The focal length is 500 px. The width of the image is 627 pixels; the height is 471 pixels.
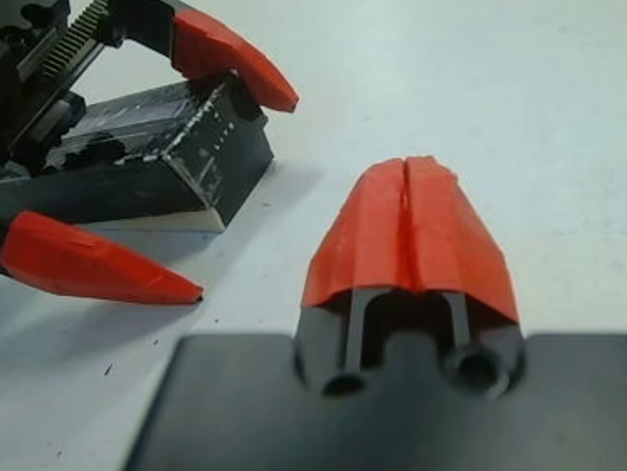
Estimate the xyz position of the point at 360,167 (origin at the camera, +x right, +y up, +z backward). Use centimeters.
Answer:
(1.9, 2.8, -20.4)

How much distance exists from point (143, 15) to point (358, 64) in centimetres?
12.6

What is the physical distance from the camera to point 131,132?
19.5cm

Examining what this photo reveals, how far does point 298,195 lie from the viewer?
200mm

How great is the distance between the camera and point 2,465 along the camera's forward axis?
14.1cm

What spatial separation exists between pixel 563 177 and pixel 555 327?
0.067 metres

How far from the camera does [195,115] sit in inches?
7.27

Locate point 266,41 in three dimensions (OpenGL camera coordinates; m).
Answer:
(-0.033, 0.138, -0.361)

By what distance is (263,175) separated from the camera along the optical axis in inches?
8.59

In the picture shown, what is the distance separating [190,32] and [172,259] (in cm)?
8.5

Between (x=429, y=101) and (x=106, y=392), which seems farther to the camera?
(x=429, y=101)

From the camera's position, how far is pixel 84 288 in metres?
0.159

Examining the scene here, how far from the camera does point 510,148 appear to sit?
18.6 cm

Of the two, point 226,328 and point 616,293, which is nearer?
point 616,293

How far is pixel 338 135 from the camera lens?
0.751 ft

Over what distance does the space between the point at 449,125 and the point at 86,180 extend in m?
0.142

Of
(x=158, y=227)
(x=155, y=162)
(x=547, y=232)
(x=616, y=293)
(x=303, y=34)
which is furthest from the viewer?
(x=303, y=34)

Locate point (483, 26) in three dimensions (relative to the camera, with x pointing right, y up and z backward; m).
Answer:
(0.103, 0.128, -0.290)

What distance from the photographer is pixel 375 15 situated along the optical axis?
13.85 inches

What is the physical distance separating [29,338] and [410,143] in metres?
0.151

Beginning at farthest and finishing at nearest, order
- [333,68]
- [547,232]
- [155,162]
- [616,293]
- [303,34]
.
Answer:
[303,34] > [333,68] > [155,162] > [547,232] > [616,293]

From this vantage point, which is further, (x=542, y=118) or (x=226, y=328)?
(x=542, y=118)

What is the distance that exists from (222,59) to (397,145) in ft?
0.250
